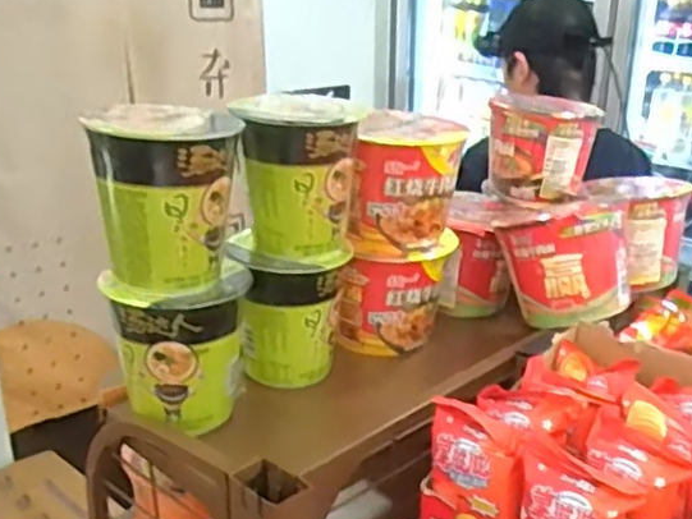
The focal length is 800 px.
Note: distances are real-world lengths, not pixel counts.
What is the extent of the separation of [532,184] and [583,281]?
0.732 ft

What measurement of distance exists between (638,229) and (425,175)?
25.5 cm

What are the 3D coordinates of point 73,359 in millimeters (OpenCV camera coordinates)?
(-610, 232, 1888)

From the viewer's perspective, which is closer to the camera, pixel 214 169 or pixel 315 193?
pixel 214 169

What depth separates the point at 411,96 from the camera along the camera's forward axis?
2.59 meters

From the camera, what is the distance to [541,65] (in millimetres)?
1605

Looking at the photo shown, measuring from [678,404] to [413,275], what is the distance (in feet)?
0.96

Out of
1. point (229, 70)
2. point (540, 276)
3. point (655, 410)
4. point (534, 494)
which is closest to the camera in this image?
point (534, 494)

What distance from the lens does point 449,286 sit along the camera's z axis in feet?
2.86

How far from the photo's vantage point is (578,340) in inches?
26.54

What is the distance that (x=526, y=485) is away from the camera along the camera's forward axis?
486 millimetres

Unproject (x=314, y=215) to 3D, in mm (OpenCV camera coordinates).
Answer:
(-25, -36, 684)

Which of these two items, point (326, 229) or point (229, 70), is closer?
point (326, 229)

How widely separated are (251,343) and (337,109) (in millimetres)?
220

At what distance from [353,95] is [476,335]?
180.2 cm

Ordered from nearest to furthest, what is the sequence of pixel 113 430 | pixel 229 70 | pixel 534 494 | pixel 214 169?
pixel 534 494 < pixel 214 169 < pixel 113 430 < pixel 229 70

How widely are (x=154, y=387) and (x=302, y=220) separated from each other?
0.18 metres

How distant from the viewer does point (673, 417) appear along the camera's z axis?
21.69 inches

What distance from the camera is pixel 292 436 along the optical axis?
2.516 ft

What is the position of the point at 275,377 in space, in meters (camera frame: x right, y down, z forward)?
(-0.063, 0.110, 0.743)

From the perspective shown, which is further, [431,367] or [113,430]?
[431,367]

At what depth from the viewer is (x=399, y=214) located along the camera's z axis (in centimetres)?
75.1

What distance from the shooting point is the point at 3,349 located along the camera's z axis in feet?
5.97
